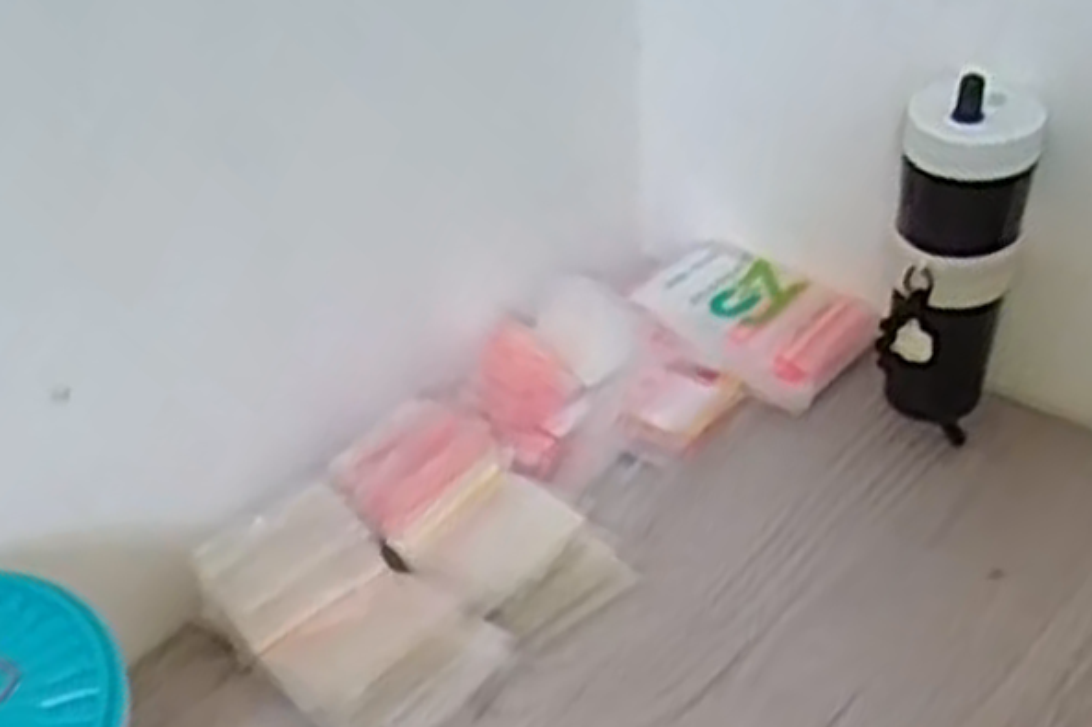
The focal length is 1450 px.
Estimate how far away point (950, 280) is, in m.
0.956
